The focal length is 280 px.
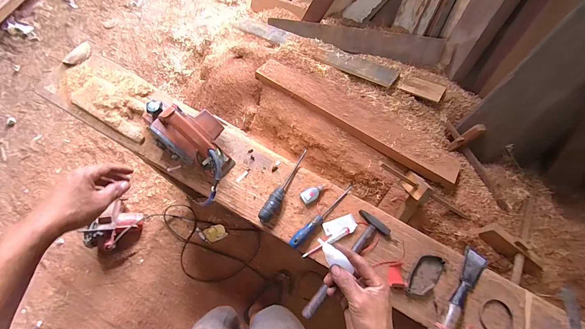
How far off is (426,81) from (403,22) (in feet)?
0.847

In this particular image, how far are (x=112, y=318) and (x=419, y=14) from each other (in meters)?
1.785

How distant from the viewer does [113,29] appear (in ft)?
5.710

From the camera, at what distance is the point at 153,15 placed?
176.1 centimetres

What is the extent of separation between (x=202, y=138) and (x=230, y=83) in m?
0.575

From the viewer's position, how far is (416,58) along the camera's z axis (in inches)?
42.15

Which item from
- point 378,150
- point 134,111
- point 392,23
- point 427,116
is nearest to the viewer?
point 134,111

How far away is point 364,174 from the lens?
0.940m

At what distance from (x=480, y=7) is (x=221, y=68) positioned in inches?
38.67

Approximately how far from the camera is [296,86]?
1.002 metres

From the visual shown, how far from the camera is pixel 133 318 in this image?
123.6 cm

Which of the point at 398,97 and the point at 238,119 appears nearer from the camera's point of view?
the point at 398,97

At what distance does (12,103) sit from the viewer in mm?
1571

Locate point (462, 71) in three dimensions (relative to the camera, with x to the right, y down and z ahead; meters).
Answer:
(0.615, -0.337, 1.023)

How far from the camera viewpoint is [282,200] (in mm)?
734

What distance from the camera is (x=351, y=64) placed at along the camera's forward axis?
109.2cm

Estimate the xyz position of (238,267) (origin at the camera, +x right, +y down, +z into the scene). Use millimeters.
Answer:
(-256, 490, 1339)

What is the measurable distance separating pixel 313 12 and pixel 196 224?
110.7 cm

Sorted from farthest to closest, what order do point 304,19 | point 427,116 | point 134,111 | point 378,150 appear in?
1. point 304,19
2. point 427,116
3. point 378,150
4. point 134,111

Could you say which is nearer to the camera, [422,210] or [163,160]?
[163,160]

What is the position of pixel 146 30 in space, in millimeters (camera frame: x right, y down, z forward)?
(-899, -825, 1733)

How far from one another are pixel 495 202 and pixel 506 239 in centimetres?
11.6
